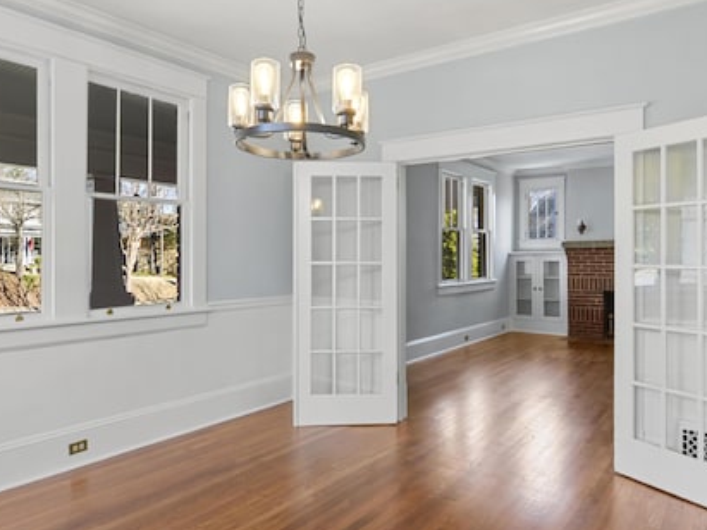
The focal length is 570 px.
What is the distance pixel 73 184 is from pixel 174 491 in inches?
78.8

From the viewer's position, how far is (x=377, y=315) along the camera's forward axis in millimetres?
4639

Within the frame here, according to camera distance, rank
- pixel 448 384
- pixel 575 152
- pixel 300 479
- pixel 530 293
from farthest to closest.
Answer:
pixel 530 293
pixel 575 152
pixel 448 384
pixel 300 479

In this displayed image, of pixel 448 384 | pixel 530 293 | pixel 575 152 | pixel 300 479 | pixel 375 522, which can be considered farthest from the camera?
pixel 530 293

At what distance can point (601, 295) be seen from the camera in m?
8.80

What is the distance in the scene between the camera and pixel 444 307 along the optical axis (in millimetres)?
7864

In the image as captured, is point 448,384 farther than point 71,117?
Yes

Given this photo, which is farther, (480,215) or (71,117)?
(480,215)

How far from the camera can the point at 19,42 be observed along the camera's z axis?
3.30 meters

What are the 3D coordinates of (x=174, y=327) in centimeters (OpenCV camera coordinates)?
(-136, 47, 424)

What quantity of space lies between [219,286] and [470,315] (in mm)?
4886

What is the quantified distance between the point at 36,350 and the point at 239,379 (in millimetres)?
1733

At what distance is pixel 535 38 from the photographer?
13.1 ft

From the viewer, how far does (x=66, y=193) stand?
11.6 ft

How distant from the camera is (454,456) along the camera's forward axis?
3.80 metres

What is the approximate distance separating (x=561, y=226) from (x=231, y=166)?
6.77 meters

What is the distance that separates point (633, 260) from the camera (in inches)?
137

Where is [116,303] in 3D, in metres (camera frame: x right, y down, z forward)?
(-1.67, 0.27, 3.92)

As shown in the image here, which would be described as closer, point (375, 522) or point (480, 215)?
point (375, 522)

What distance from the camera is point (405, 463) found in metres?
3.67

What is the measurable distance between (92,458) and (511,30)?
13.4 ft

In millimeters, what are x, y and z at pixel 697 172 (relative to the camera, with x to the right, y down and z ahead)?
(1855, -498, 3140)

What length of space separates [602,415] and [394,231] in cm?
230
